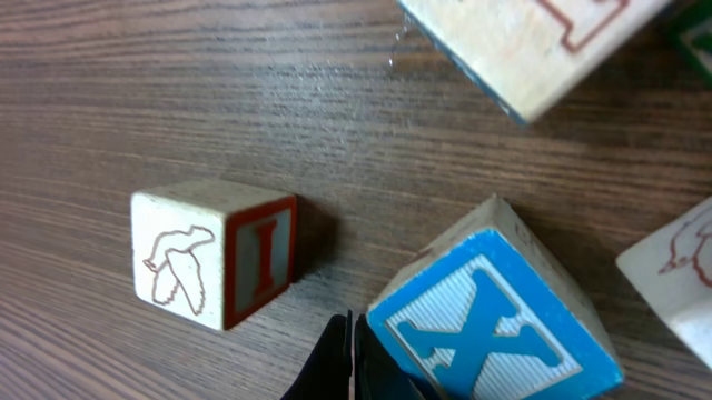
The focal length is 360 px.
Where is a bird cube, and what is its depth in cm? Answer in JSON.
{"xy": [211, 226], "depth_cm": 8.0}
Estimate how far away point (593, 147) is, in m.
0.07
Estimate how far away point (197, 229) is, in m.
0.08
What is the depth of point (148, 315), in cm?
14.3
